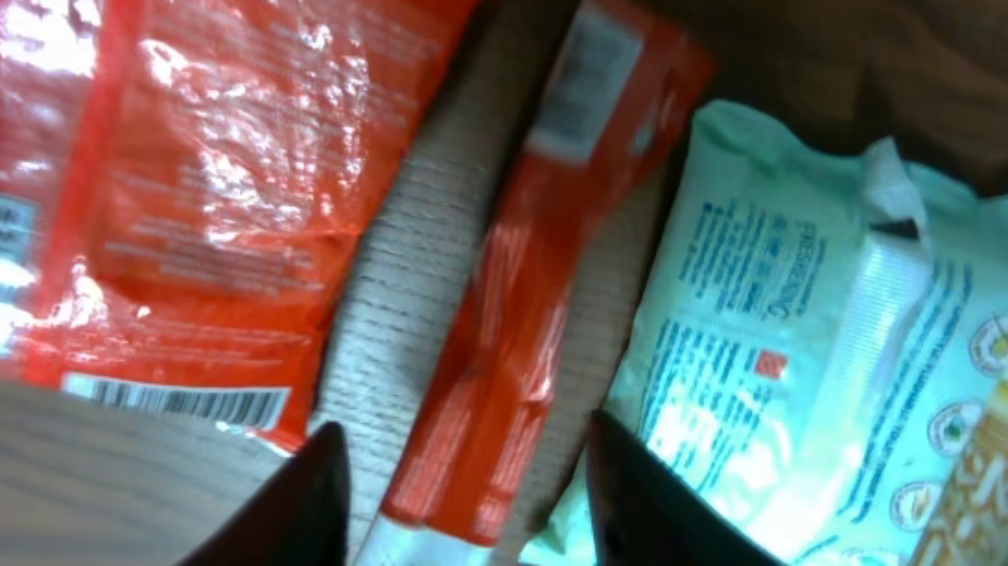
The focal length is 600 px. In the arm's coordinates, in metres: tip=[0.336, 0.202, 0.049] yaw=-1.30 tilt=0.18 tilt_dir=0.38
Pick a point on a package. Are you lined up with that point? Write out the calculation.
Package: at (846, 281)
Where the gripper would land: (456, 381)
Offset right in the image ≈ 0.077 m
Offset up in the image ≈ 0.022 m
Image right, in the arm's axes = (cos(yaw), sin(yaw)) = (cos(-1.30), sin(-1.30)) = (0.267, -0.964)
Image up, in the arm's axes = (-sin(yaw), cos(yaw)) = (0.964, 0.267)
Move = offset right × image right + offset up × image up = 0.077 × (0.267, -0.964) + 0.022 × (0.964, 0.267) = (0.042, -0.068) m
Goal = tip + move = (0.336, 0.202) + (0.042, -0.068) = (0.378, 0.134) m
Distance to move = √(0.042² + (-0.068)²) = 0.080 m
Lined up (within 0.02 m)? 0.080 ≥ 0.02, so no
